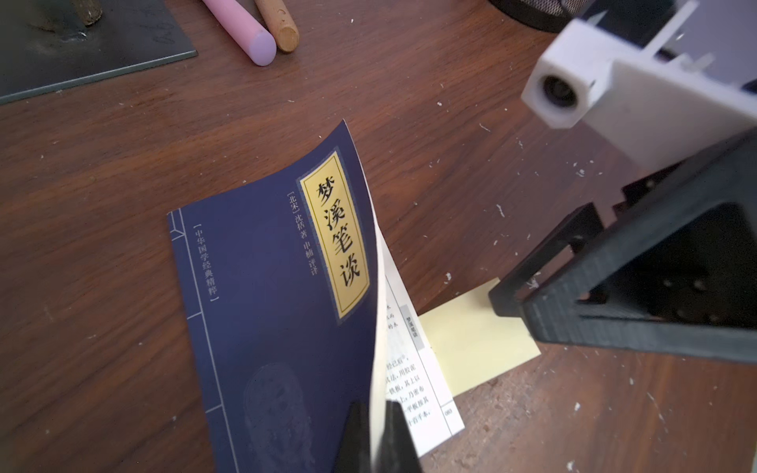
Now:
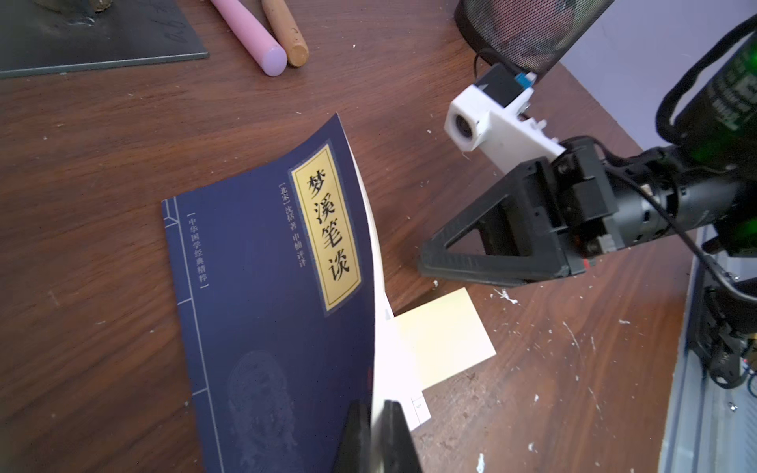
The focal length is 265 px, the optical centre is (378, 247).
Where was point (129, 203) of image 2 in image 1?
[120, 213]
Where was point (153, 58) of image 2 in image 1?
[142, 64]
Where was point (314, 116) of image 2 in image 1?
[307, 102]
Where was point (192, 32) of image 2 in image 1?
[180, 31]
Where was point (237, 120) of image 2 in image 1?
[226, 116]
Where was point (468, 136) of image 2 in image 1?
moved
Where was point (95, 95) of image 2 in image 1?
[88, 109]
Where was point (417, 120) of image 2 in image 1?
[425, 93]
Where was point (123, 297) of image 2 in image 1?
[114, 309]
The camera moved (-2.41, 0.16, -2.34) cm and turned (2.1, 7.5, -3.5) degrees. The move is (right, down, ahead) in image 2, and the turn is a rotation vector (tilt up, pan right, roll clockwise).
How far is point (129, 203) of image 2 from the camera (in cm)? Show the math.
Match in image 1: (120, 213)
Lens distortion: small
Corrected for the turn = (120, 213) rotated by (-2.1, -7.5, 3.5) degrees = (47, 199)
Parallax in x = 47 - 129 = -82 px
Pixels from centre = 47 - 378 = -331 px
Depth = (focal length · move right - pixels from centre · move ahead) / parallax = (265 · (-2.41) - (-331) · (-2.34)) / (-82) = (-638.65 - 774.54) / (-82) = -1413.19 / (-82) = 17.2 cm
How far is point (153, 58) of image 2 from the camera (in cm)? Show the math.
Match in image 1: (142, 64)
Lens distortion: small, but non-square pixels can throw off triangulation
Depth by eye ≈ 21.2 cm
